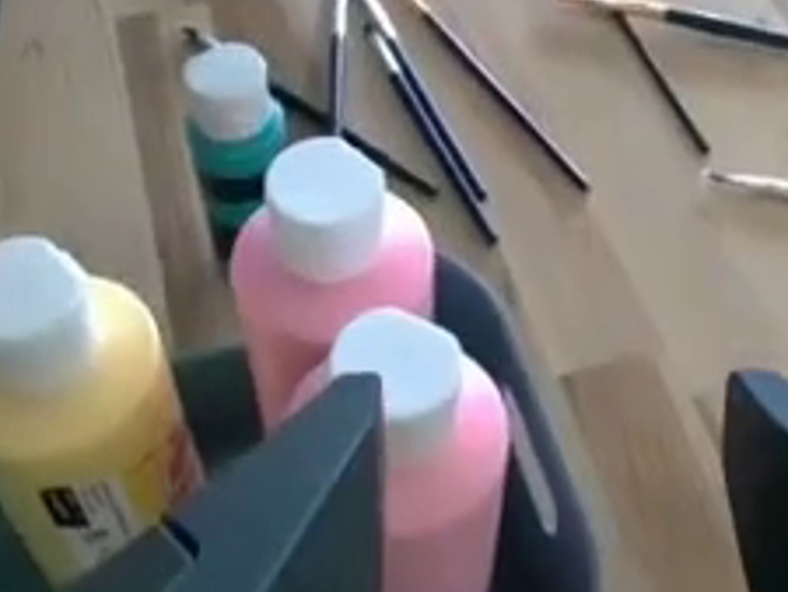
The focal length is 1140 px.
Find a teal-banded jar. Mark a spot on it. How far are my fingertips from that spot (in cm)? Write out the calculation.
Where the fingertips would meet: pixel (580, 411), depth ≈ 10.9 cm
Teal-banded jar: pixel (239, 127), depth ≈ 37.9 cm
Ahead = object depth − fingertip depth = 37.9 − 10.9 = 27.0 cm
Right of the fingertips ≈ -8.7 cm
Down from the fingertips ≈ -4.8 cm
Distance = √(ahead² + right² + down²) = √(27.0² + (-8.7)² + (-4.8)²) = 28.8 cm
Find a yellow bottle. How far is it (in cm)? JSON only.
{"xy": [61, 394], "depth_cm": 24.1}
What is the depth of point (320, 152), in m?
0.264
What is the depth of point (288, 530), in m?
0.071
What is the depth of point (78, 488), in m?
0.251
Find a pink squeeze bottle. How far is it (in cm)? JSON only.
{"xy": [450, 439], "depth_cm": 23.5}
